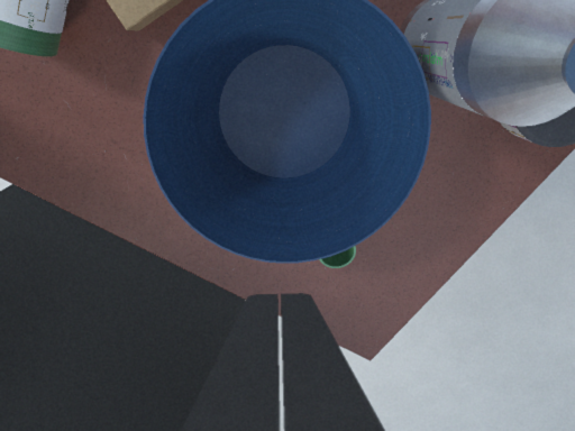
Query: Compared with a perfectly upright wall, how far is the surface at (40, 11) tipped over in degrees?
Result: 26°.
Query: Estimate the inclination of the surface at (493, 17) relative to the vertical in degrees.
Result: 30°.
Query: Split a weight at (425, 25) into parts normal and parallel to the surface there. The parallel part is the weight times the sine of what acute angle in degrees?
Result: 90°.
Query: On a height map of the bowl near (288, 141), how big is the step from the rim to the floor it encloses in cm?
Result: 8 cm.
